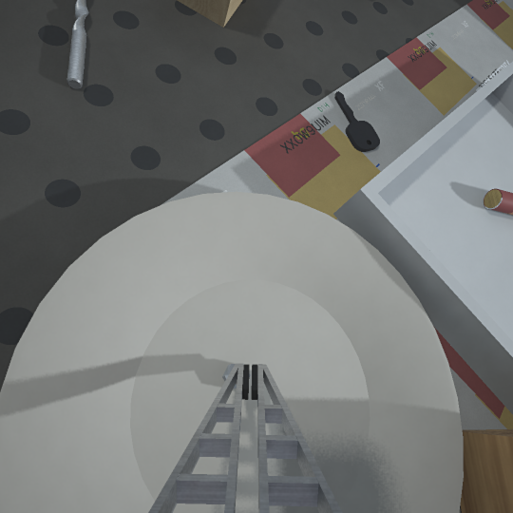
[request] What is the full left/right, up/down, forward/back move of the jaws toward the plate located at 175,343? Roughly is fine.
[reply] Left 32mm, then up 10mm, then forward 4mm.
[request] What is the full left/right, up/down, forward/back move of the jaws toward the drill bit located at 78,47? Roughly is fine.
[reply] Left 90mm, then up 146mm, then forward 65mm.
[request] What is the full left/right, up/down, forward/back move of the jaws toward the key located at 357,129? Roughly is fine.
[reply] Right 70mm, then up 112mm, then forward 110mm.
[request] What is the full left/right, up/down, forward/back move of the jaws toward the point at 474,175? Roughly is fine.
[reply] Right 161mm, then up 84mm, then forward 128mm.
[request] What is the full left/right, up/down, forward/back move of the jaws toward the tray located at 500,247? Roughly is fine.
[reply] Right 166mm, then up 35mm, then forward 99mm.
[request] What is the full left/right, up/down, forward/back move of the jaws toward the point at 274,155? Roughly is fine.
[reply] Right 13mm, then up 93mm, then forward 80mm.
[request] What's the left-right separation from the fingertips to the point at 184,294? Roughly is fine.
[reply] Left 29mm.
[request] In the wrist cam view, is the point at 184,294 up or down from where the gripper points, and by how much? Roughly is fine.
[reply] Up 28mm.
